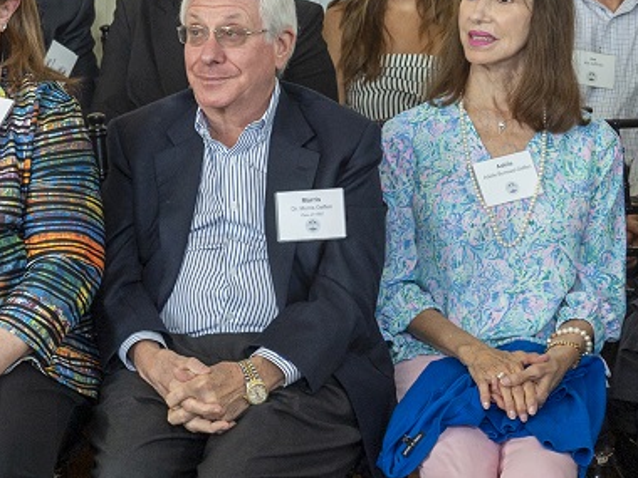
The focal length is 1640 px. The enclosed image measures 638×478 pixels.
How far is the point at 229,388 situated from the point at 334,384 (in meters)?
0.20

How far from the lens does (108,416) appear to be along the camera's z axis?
103 inches

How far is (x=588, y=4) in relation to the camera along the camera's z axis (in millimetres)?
4115

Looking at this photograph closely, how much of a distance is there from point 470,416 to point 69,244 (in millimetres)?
704

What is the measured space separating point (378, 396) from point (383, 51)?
4.71 feet

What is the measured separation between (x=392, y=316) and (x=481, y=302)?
152 mm

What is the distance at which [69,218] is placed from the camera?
2.70 meters

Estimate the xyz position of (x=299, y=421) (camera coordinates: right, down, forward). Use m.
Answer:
(-0.03, 0.29, 2.62)

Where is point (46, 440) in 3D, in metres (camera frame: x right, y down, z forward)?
(-0.42, 0.32, 2.53)

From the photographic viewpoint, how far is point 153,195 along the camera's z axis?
111 inches

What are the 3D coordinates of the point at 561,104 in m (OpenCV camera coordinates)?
(0.41, -0.23, 2.89)

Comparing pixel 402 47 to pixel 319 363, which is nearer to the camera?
pixel 319 363

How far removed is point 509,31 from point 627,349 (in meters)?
0.57

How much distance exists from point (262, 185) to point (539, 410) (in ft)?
1.92

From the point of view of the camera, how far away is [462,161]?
2905mm

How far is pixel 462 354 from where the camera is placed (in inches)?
109

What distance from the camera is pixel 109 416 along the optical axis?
8.59 ft

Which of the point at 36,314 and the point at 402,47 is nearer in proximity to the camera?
the point at 36,314

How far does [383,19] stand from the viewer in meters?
4.04

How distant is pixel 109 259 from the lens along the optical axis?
110 inches
